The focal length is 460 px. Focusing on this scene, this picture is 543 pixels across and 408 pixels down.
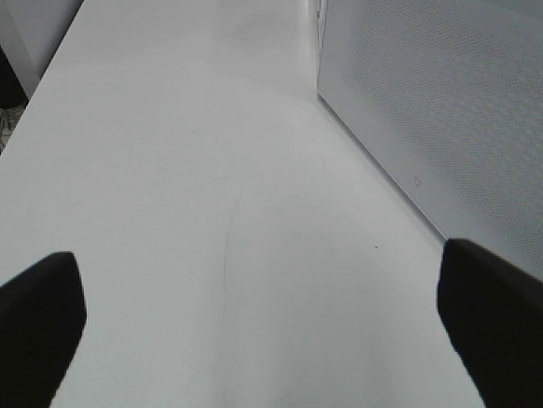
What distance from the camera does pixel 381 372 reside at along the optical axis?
365 mm

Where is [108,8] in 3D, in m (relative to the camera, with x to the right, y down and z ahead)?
(-0.246, -0.295, 0.684)

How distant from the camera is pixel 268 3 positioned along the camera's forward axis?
27.26 inches

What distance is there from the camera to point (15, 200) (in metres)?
0.46

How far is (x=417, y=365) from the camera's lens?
1.211ft

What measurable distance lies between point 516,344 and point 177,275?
0.34 meters

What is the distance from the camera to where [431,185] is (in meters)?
0.42

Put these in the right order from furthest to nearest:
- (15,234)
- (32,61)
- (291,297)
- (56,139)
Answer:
(32,61) > (56,139) > (15,234) > (291,297)

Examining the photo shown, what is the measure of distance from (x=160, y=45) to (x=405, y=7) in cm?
37.3

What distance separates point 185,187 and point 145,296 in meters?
0.12

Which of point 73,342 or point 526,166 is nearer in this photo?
point 73,342

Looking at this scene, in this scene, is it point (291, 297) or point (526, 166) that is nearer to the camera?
point (526, 166)

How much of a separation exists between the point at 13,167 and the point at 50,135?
0.179 feet

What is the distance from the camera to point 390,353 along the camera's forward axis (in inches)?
14.73

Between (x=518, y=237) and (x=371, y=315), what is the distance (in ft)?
0.42

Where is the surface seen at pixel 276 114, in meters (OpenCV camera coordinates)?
(0.006, -0.107, 0.544)

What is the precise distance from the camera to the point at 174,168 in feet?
1.61

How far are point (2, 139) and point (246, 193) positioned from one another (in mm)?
1355

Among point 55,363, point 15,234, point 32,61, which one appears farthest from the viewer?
point 32,61

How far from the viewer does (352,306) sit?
15.65 inches

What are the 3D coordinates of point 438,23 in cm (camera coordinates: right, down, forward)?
(12.4, -13.3, 34.0)

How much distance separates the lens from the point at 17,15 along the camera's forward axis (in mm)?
540

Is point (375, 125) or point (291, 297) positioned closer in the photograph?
point (291, 297)
